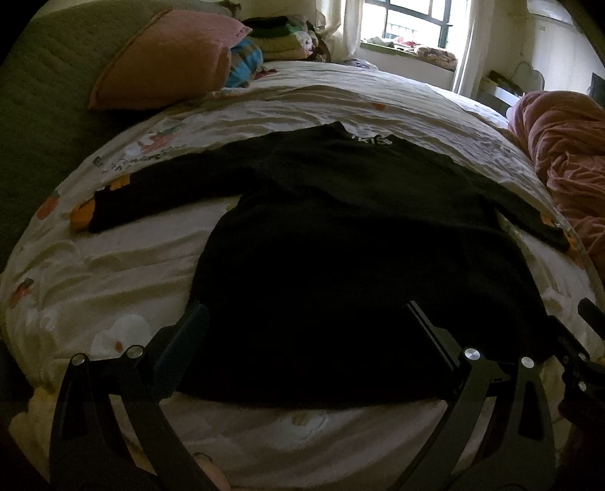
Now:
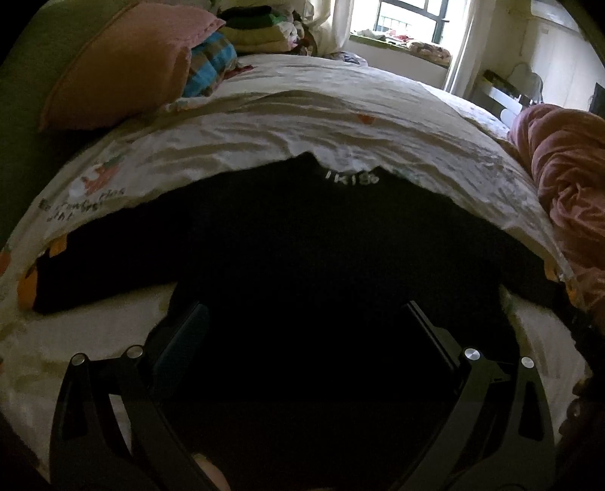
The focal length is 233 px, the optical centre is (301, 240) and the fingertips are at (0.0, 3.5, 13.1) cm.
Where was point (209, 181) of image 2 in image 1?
[262, 137]
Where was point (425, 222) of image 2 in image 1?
[431, 168]
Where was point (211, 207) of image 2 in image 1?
[268, 151]
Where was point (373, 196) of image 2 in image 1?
[388, 152]
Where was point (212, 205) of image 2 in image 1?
[268, 150]
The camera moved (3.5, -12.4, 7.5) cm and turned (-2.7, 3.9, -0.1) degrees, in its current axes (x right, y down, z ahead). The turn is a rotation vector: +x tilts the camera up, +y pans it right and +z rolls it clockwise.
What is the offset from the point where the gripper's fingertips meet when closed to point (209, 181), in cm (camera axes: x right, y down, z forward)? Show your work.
Same point in image 1: (262, 137)
Lens distortion: too large to triangulate
Estimated depth ~ 30.7 cm
Right of the camera ~ -13.2 cm
Down from the camera ~ -8.4 cm
From the fingertips = (right, down, depth) - fingertips = (-13.2, -8.4, 30.7) - (0.0, 3.5, 13.1) = (-13.2, -11.9, 17.6) cm
Between the fingers? no
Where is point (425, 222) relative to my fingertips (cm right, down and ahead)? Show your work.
Same point in image 1: (431, 168)
Lens distortion: too large to triangulate
Estimated depth ~ 30.0 cm
Right of the camera ~ 17.8 cm
Down from the camera ~ -2.6 cm
From the fingertips = (right, down, depth) - fingertips = (17.8, -2.6, 30.0) - (0.0, 3.5, 13.1) = (17.8, -6.1, 16.9) cm
Between the fingers? no
